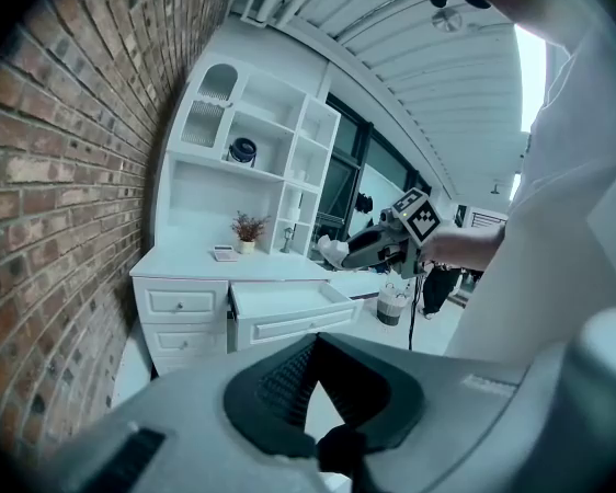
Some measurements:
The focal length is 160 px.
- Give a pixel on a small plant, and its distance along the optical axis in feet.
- (249, 229), 3 feet
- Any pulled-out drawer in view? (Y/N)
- Y
